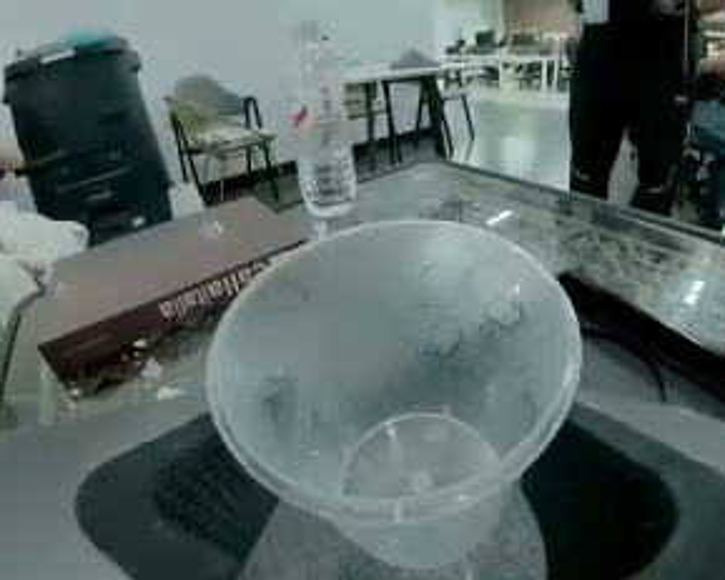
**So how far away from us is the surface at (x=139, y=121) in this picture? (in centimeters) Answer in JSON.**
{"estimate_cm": 135.2}

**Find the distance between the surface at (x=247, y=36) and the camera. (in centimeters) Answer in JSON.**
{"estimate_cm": 190.4}

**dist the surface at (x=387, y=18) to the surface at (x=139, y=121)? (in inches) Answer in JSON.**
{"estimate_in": 78.4}

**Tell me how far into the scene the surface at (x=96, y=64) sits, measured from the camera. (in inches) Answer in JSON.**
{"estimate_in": 44.1}

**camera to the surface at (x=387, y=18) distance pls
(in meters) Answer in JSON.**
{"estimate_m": 2.339}

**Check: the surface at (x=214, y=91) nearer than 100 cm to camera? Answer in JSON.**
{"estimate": false}

